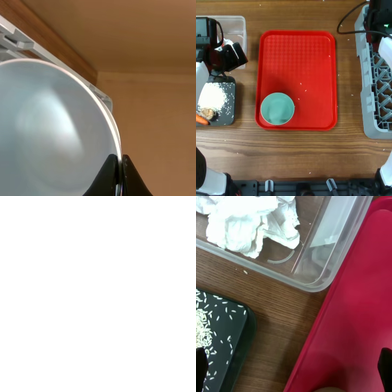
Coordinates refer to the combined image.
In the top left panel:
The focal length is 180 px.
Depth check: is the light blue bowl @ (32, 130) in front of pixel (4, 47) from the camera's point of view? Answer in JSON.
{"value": true}
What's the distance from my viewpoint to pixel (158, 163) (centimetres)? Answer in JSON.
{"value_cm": 48.7}
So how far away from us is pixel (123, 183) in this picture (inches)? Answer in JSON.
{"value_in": 2.6}
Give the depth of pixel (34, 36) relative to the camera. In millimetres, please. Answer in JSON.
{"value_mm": 361}
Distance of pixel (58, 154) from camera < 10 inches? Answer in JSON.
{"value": true}
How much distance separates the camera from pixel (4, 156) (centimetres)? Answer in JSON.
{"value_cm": 14.2}
